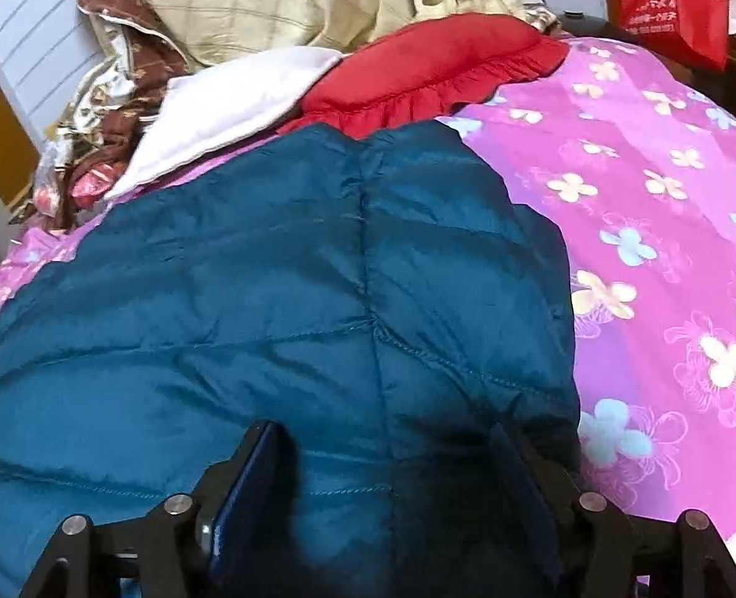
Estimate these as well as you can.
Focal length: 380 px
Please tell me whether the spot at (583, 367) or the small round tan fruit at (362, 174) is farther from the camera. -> Not in view.
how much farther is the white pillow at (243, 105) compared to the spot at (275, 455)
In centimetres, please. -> Approx. 37.8 cm.
